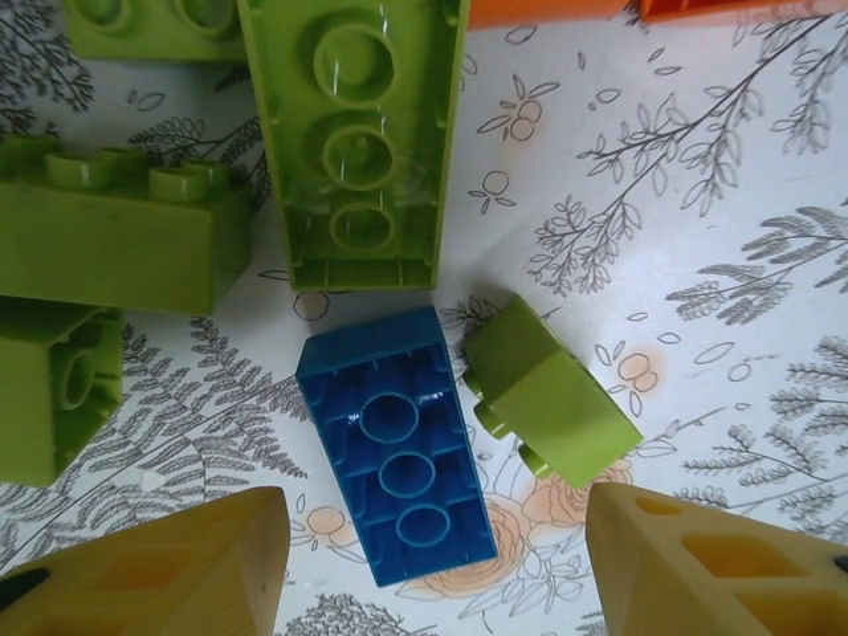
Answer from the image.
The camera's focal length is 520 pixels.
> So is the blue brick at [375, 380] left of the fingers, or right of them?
Left
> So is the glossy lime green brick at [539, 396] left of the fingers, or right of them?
Right
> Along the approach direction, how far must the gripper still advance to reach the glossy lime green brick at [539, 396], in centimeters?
1.8 centimeters
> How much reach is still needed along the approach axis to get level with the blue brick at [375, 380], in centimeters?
2.4 centimeters
